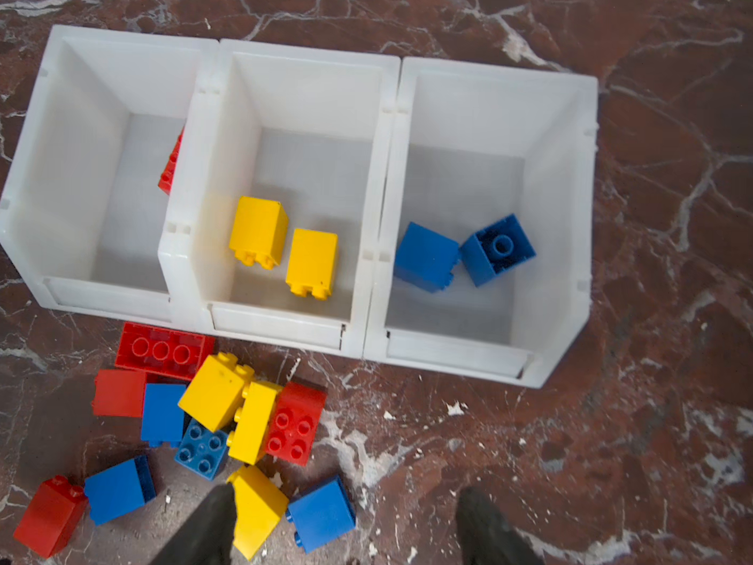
- In a coordinate system for this image where y increases upward, would the blue brick at (117, 490) get a higher y value than the tiny yellow brick at (313, 247)?
- No
- Of the tiny yellow brick at (313, 247) or the blue brick at (117, 490), which would a left-moving sweep hit last?
- The blue brick
- From the camera's angle, does the tiny yellow brick at (313, 247) head right if it's pushed away from the blue brick at (117, 490)?
- Yes
- If this picture were rotated 90 degrees counterclockwise, which of the blue brick at (117, 490) or the tiny yellow brick at (313, 247) would be further left?
- The tiny yellow brick
